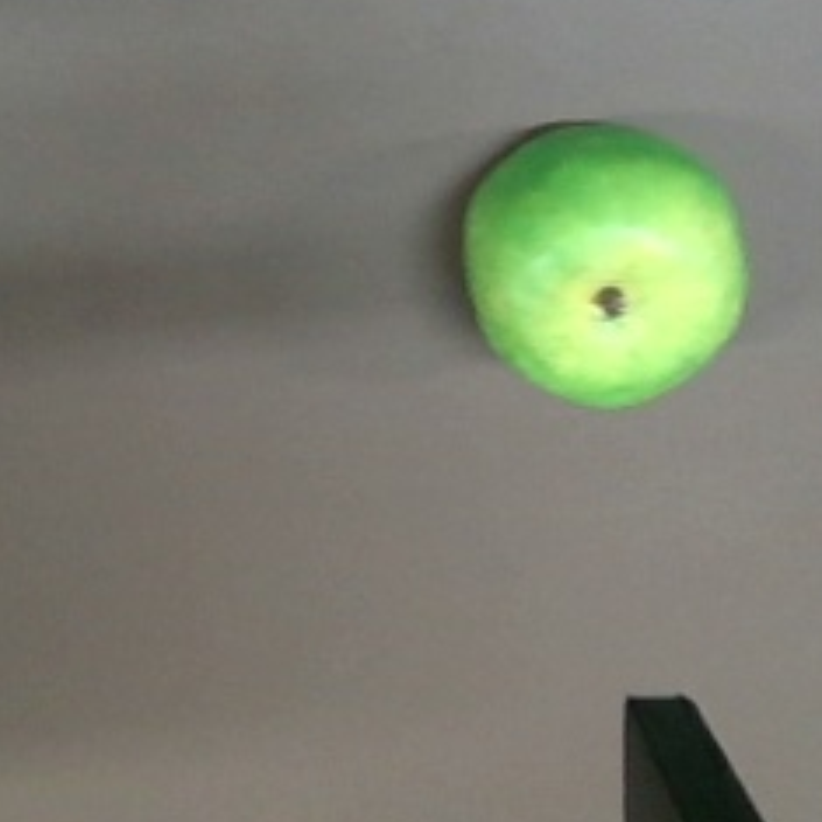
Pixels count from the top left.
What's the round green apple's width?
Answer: 3.0 in
